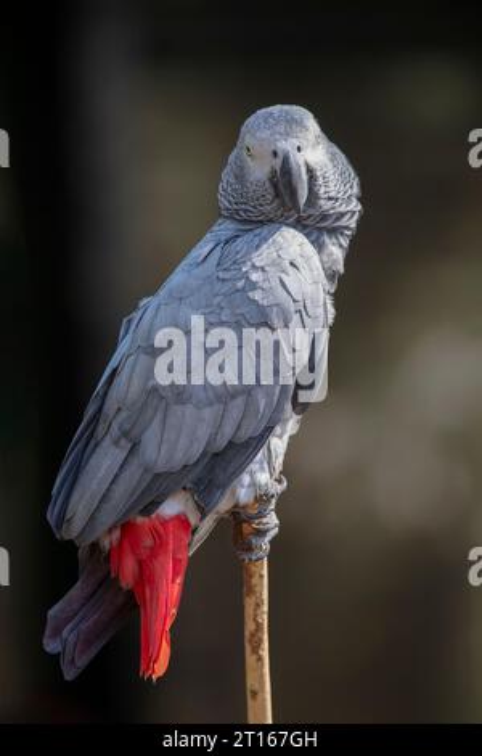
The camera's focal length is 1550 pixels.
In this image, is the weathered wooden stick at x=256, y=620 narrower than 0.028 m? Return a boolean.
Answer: true
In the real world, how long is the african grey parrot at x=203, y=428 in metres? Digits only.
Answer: 0.319
